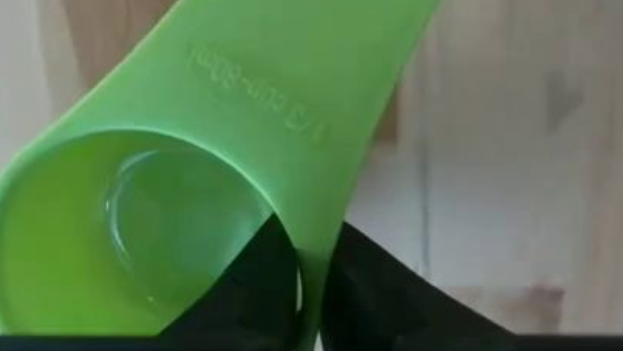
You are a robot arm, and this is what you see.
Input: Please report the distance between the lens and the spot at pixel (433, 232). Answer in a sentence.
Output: The depth is 13.5 cm.
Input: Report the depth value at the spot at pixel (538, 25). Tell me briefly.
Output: 12.0 cm.
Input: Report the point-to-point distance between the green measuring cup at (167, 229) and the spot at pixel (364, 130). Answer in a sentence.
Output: I get 5.9 cm.
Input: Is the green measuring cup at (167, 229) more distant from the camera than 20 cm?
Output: No
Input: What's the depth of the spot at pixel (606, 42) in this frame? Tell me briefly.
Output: Somewhere near 12.2 cm.
